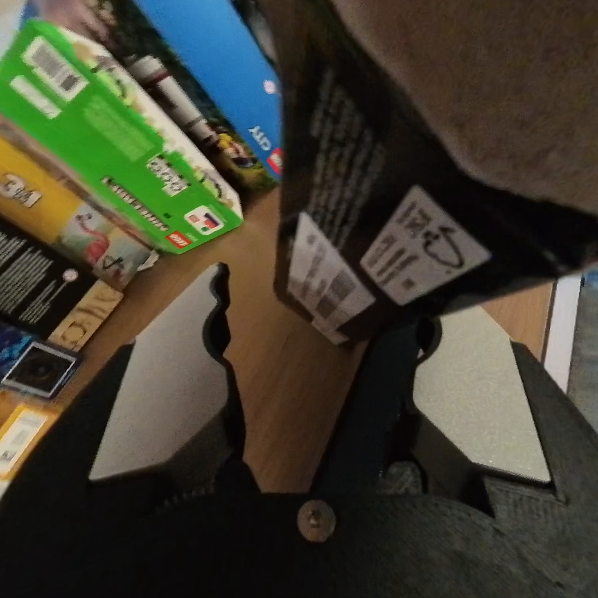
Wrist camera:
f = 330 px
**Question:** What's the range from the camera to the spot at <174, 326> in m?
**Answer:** roughly 0.099 metres

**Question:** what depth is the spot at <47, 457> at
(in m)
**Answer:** roughly 0.068 metres

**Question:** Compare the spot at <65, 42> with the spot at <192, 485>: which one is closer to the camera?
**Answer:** the spot at <192, 485>

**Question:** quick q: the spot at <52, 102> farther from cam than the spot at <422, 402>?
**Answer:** yes

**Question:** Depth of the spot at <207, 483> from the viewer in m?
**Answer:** roughly 0.074 metres

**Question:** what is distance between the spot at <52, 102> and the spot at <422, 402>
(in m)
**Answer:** roughly 0.327 metres

